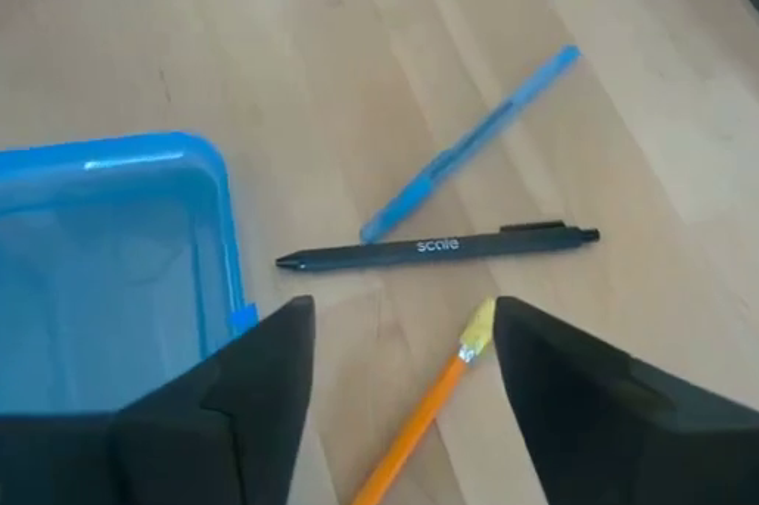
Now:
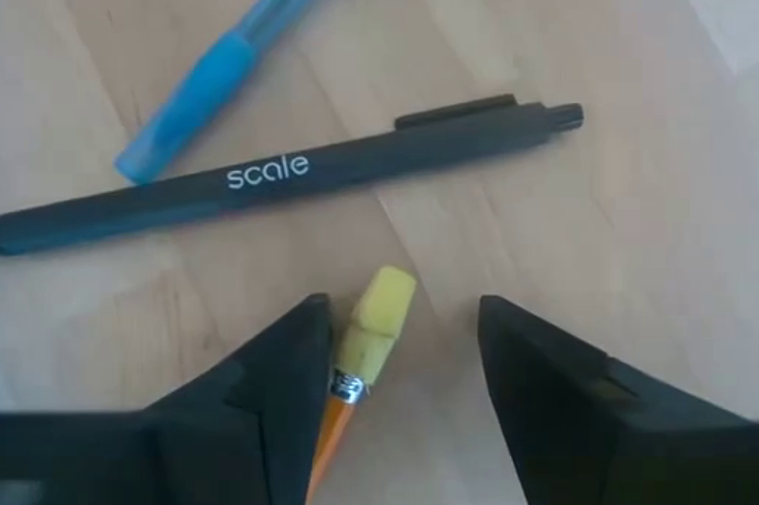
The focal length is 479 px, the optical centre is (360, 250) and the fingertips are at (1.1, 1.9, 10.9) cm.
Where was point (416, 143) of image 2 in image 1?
[510, 240]
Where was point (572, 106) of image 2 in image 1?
[594, 230]
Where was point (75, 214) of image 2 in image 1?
[340, 254]
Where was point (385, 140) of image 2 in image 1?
[494, 237]
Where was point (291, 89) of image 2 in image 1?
[446, 205]
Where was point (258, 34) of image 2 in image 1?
[434, 176]
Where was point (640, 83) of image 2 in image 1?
[632, 222]
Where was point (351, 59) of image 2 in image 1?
[478, 194]
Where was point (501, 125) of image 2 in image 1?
[555, 236]
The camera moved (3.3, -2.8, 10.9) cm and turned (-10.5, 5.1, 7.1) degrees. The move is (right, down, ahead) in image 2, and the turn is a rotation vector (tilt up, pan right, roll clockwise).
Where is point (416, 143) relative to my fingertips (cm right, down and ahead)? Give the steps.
In image 1: (510, 240)
Lens distortion: small
Corrected for the turn = (510, 240) rotated by (10.5, -5.1, -7.1) degrees = (460, 136)
Disparity in x = 460 − 416 = 44 px
Pixels from centre = 460 − 360 = 100 px
Depth = (focal length × move right − pixels from centre × move ahead) ÷ disparity = (479 × 3.3 − 100 × 10.9) ÷ 44 = (1580.7 − 1090) ÷ 44 = 490.7 ÷ 44 = 11.2 cm
Right of the camera = (x − centre x) × depth ÷ focal length = (416 − 360) × 11.2 ÷ 479 = 1.3 cm
Down from the camera = (y − centre y) × depth ÷ focal length = (143 − 250) × 11.2 ÷ 479 = -2.5 cm
From the fingertips = (right, down, depth) − fingertips = (1.3, -2.5, 11.2) − (1.1, 1.9, 10.9) = (0.2, -4.4, 0.3) cm
Is that point where the fingertips would close? no
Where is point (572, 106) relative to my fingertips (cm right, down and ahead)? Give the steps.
In image 1: (594, 230)
Lens distortion: small
Corrected for the turn = (594, 230) rotated by (10.5, -5.1, -7.1) degrees = (540, 117)
Disparity in x = 540 − 572 = -32 px
Pixels from centre = 540 − 360 = 180 px
Depth = (focal length × move right − pixels from centre × move ahead) ÷ disparity = (479 × 3.3 − 180 × 10.9) ÷ (-32) = (1580.7 − 1962) ÷ (-32) = -381.3 ÷ (-32) = 11.9 cm
Right of the camera = (x − centre x) × depth ÷ focal length = (572 − 360) × 11.9 ÷ 479 = 5.3 cm
Down from the camera = (y − centre y) × depth ÷ focal length = (106 − 250) × 11.9 ÷ 479 = -3.6 cm
From the fingertips = (right, down, depth) − fingertips = (5.3, -3.6, 11.9) − (1.1, 1.9, 10.9) = (4.2, -5.5, 1.0) cm
Is that point where the fingertips would close? no
